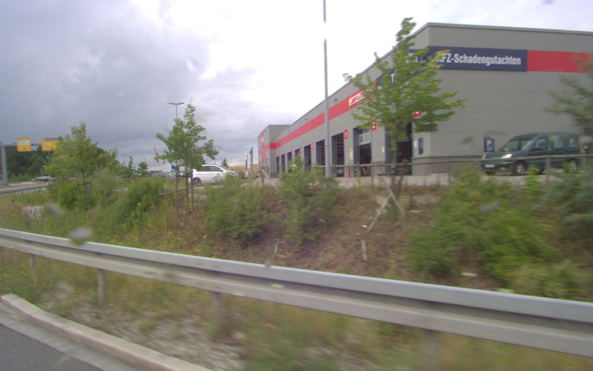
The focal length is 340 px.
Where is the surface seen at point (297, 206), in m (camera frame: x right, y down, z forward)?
(0.03, 0.61, 10.55)

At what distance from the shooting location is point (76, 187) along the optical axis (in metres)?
22.7

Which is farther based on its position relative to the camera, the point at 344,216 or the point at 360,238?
the point at 344,216

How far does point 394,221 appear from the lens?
31.1ft

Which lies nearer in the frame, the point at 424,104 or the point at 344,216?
the point at 424,104

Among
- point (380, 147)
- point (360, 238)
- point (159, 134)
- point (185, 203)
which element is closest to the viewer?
point (360, 238)

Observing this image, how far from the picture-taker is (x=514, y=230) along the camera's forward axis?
21.2ft

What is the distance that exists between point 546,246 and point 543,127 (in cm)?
1494

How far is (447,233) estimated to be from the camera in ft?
24.4

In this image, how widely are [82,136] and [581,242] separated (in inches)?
930

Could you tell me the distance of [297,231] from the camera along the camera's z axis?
10.5 metres

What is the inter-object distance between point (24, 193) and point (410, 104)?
40853 mm

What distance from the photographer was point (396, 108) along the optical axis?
959 centimetres

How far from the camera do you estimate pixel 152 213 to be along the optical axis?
46.8ft

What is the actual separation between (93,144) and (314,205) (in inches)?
676

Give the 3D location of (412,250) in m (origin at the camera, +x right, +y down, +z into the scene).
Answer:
(2.45, 1.31, 7.29)

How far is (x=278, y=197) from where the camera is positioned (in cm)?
1294

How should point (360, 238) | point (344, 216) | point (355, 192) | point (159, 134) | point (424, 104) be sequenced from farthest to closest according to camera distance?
point (159, 134) > point (355, 192) > point (344, 216) > point (360, 238) > point (424, 104)

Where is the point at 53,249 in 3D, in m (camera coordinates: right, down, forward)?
(-3.54, 0.89, 4.84)

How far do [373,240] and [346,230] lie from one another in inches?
50.6

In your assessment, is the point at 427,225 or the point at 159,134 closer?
the point at 427,225

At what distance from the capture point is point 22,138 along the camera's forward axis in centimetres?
5350

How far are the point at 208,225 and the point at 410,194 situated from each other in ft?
22.8
